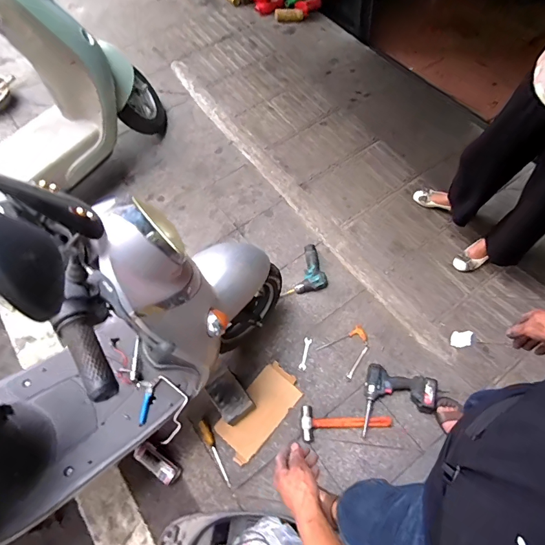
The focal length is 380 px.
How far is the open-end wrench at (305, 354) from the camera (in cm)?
149.3
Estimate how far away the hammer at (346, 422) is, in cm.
135.7
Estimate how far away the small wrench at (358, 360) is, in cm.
146.9
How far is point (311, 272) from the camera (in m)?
1.580
